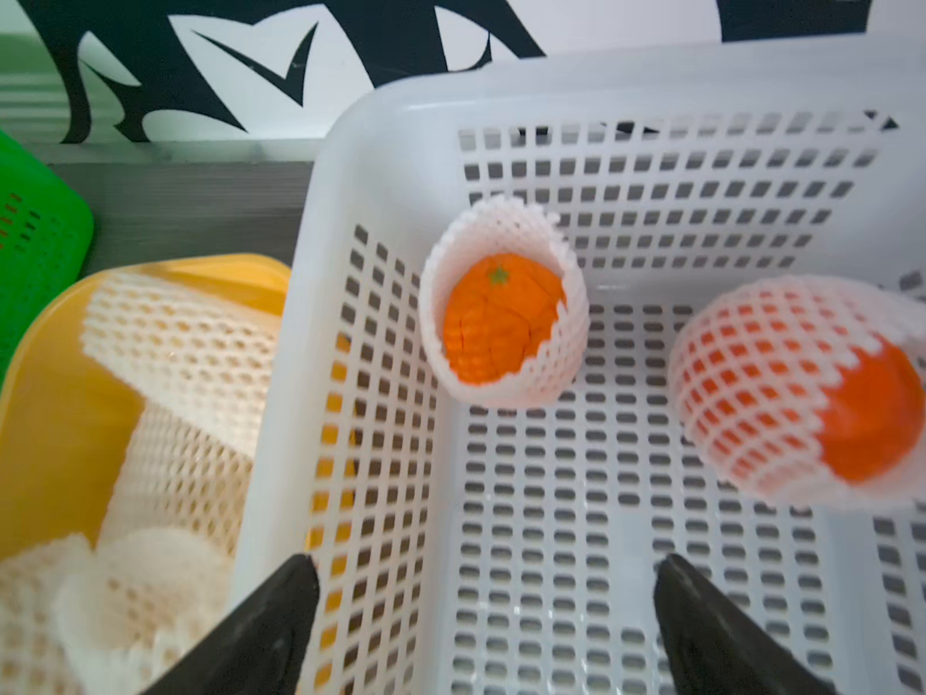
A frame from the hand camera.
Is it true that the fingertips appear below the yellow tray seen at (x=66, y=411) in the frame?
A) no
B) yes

B) yes

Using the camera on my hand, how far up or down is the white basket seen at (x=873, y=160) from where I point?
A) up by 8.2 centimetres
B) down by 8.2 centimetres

A) up by 8.2 centimetres

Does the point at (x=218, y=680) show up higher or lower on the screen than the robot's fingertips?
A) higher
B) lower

B) lower

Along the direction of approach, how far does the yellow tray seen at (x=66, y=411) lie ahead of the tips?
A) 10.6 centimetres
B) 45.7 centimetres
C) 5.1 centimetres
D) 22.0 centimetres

A) 10.6 centimetres

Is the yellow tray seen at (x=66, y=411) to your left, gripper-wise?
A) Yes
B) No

A) Yes

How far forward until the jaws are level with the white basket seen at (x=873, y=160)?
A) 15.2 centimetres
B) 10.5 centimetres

B) 10.5 centimetres

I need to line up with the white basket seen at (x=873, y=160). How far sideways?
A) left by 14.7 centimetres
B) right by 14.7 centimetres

B) right by 14.7 centimetres

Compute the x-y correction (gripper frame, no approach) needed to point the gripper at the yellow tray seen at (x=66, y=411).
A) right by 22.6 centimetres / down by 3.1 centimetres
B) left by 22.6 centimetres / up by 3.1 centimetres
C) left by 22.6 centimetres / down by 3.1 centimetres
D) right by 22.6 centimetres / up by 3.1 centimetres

C) left by 22.6 centimetres / down by 3.1 centimetres

